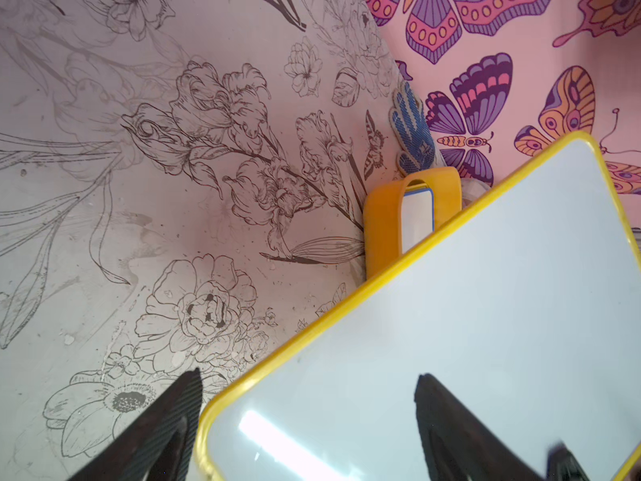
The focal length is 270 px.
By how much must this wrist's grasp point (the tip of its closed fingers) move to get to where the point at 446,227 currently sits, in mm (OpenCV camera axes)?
(73, -56, 54)

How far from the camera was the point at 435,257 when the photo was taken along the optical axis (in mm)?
149

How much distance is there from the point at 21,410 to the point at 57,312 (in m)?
0.058

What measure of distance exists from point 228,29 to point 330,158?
0.169 meters

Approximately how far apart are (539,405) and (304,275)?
231 millimetres

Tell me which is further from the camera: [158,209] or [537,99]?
[537,99]

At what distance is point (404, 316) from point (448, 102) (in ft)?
1.660

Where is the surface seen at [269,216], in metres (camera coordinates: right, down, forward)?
(-0.056, -0.025, 0.292)

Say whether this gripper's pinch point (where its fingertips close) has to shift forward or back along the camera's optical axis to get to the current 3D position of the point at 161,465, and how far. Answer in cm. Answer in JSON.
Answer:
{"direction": "back", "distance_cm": 1.8}

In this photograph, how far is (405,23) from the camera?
0.414 metres

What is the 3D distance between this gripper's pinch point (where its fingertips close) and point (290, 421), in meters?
0.047

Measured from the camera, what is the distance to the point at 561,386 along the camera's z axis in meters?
0.184

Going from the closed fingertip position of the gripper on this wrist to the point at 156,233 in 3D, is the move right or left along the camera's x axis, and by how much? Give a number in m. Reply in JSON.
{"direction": "left", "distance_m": 0.130}

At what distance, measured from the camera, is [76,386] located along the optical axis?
18.4 centimetres

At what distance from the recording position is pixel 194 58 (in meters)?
0.225

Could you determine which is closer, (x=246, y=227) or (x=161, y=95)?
(x=161, y=95)

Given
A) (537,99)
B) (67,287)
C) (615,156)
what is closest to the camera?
(67,287)

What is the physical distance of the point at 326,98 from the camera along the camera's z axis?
13.47 inches

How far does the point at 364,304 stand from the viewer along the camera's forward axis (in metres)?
0.137

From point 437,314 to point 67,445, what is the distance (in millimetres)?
260

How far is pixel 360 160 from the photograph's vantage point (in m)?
0.403

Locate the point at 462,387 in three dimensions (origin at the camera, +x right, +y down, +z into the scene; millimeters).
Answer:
(81, 78, 159)

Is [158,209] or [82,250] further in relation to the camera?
[158,209]

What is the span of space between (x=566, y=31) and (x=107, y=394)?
2.084ft

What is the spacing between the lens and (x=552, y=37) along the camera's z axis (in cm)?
37.7

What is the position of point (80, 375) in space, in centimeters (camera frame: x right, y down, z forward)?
(-17.0, 9.0, 18.5)

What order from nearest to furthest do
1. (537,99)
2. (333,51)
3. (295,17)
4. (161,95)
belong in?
(161,95), (295,17), (333,51), (537,99)
